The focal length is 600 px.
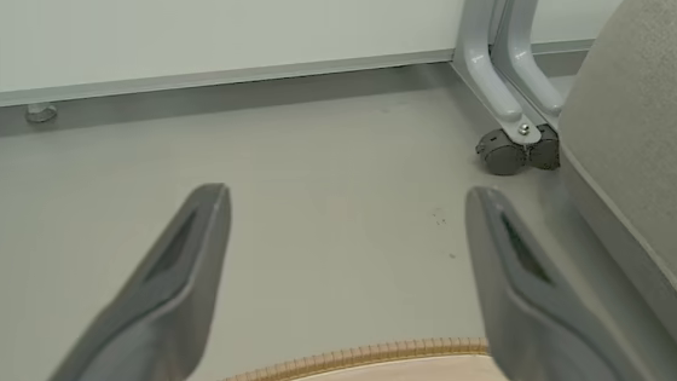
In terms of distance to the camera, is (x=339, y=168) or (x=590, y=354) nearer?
(x=590, y=354)

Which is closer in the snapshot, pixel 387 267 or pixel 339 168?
pixel 387 267

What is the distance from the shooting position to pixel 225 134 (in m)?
0.811

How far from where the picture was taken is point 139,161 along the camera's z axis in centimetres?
76.0

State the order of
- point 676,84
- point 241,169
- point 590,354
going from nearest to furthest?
1. point 590,354
2. point 676,84
3. point 241,169

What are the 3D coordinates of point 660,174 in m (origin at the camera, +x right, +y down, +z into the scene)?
(0.288, -0.015, 0.527)

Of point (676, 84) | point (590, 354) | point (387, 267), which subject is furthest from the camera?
point (387, 267)

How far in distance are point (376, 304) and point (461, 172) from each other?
24.7 centimetres

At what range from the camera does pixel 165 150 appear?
30.72 inches

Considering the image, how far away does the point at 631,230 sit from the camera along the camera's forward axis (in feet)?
1.877

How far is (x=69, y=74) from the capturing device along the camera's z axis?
72.3cm

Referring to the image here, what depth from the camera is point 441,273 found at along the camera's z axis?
0.666 m

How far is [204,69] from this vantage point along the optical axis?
0.773m

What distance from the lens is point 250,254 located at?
26.24 inches

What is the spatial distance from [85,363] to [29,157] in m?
0.772

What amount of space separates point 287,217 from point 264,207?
0.106 feet

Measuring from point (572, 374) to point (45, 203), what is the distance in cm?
72.8

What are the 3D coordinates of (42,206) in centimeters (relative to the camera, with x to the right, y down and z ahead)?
(-35.1, 1.8, 69.3)

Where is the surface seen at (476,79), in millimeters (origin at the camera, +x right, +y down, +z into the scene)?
(193, -157, 821)

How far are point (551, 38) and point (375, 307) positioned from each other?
21.37 inches

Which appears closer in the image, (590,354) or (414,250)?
(590,354)

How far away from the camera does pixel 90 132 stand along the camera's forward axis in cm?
79.4

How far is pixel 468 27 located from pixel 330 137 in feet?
0.825
